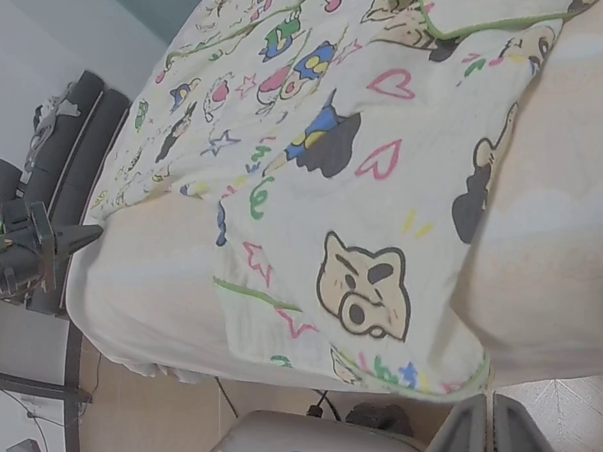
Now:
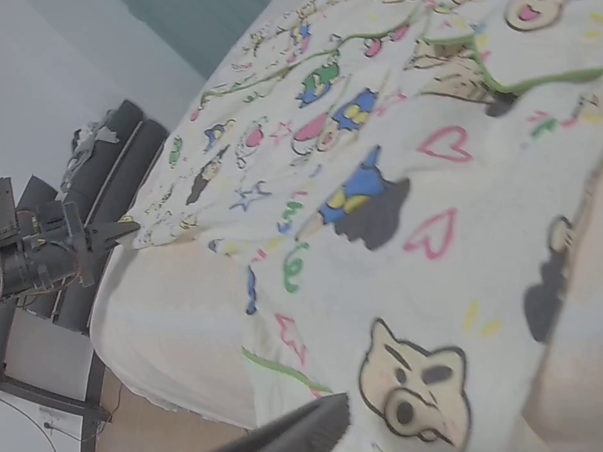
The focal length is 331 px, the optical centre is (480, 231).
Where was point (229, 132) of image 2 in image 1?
[195, 90]
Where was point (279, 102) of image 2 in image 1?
[243, 58]
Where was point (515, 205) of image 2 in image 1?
[448, 133]
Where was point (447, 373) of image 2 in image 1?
[389, 270]
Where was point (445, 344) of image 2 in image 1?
[386, 246]
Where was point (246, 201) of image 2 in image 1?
[216, 147]
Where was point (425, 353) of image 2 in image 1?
[370, 255]
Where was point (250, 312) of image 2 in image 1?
[220, 243]
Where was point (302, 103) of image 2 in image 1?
[265, 57]
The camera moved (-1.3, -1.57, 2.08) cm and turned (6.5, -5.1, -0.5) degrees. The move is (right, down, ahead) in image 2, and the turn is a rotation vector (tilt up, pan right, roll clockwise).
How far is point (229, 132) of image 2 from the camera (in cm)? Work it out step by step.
Same point in image 1: (195, 90)
Lens distortion: too large to triangulate
Depth by eye ≈ 26.9 cm
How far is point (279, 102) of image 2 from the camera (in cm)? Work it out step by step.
Same point in image 1: (243, 58)
Lens distortion: too large to triangulate
Depth by eye ≈ 24.1 cm
